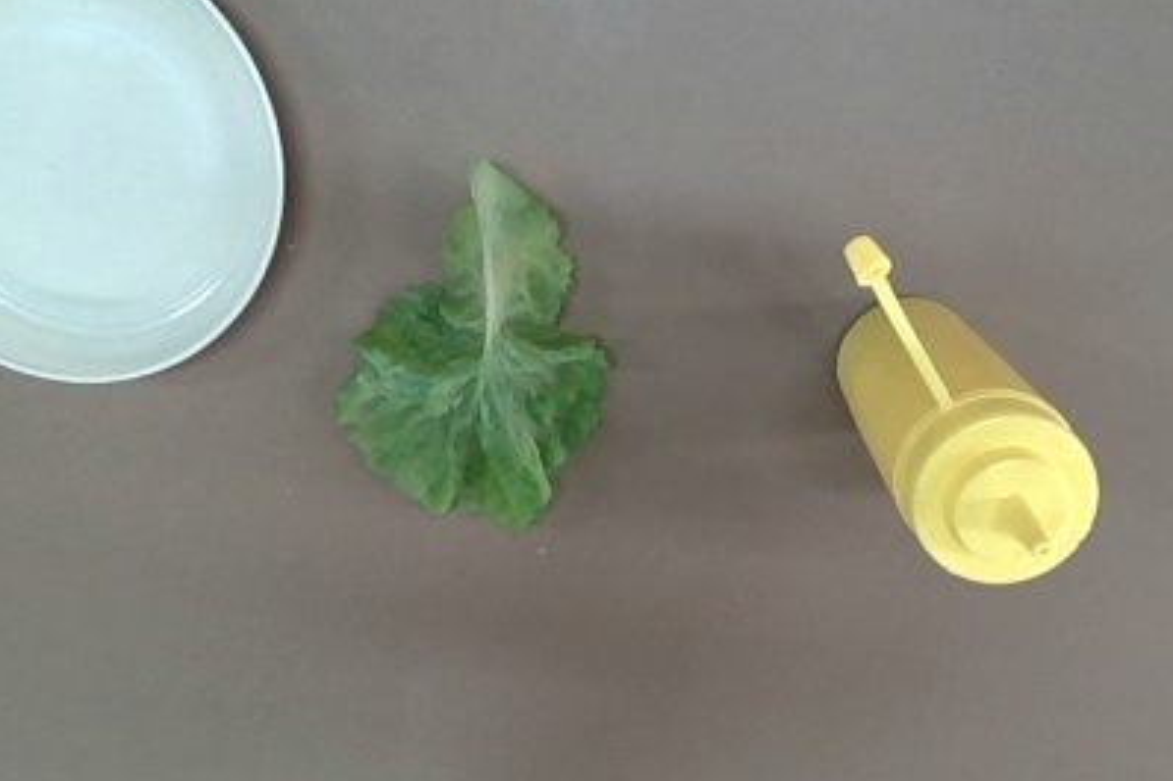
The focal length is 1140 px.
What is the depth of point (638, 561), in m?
0.569
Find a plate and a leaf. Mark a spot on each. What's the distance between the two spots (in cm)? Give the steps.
Plate: at (54, 137), depth ~ 50.3 cm
Leaf: at (473, 396), depth ~ 52.2 cm
Difference in the image plane ~ 21.7 cm
Depth difference = 52.2 - 50.3 = 1.9 cm
Total distance = sqrt(difference in the image plane**2 + depth difference**2) = sqrt(21.7**2 + 1.9**2) = 21.8 cm
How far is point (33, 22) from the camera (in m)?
0.485
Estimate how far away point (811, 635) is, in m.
0.579
